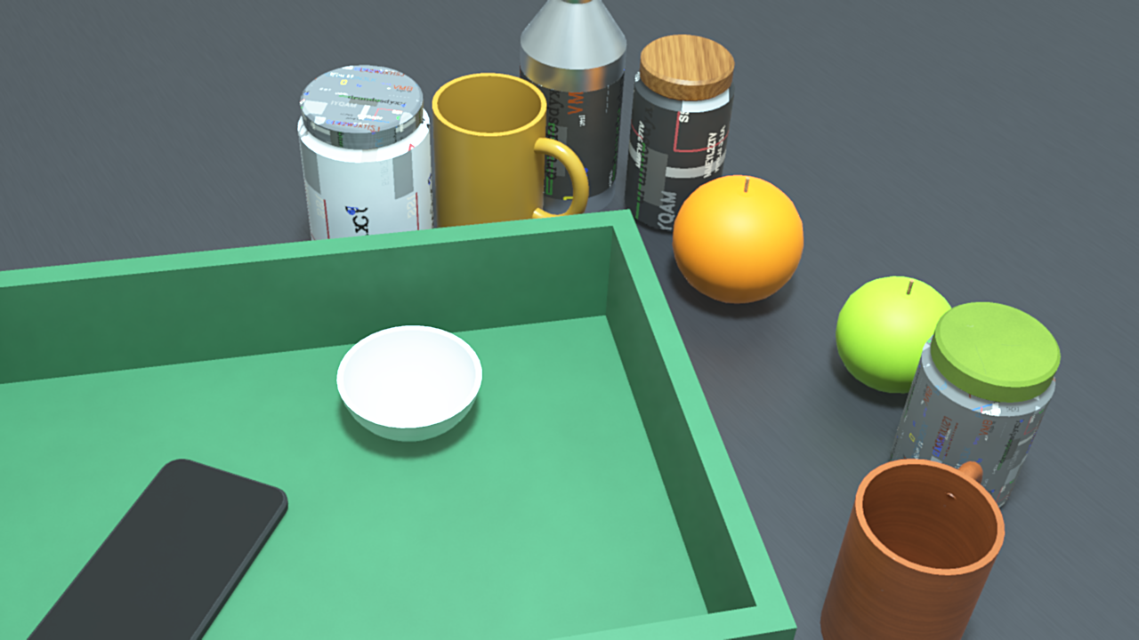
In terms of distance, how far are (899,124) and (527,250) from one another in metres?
0.378

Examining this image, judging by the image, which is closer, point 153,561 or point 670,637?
point 670,637

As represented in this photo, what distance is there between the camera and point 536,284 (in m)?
0.775

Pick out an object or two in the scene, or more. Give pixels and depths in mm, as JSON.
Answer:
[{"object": "bowl", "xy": [409, 382], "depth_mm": 748}, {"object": "mug", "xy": [919, 532], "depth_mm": 633}]

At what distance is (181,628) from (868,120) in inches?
25.04

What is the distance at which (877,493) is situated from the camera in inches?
24.02

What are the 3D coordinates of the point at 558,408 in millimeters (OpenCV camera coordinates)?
(-6, 52, 743)

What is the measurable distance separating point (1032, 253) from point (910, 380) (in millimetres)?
200

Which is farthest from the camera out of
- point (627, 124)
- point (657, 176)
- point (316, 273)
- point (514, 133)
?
point (627, 124)

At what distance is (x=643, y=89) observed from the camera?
815 mm

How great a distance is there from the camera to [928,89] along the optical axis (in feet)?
3.359

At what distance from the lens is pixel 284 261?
72.3 cm

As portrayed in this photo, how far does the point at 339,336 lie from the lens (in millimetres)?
769

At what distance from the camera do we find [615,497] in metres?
0.696

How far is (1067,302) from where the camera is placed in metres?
0.836

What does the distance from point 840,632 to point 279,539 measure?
11.35 inches

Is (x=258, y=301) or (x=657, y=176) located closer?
(x=258, y=301)

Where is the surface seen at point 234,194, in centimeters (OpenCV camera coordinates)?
(-23.2, -8.7, 88.6)
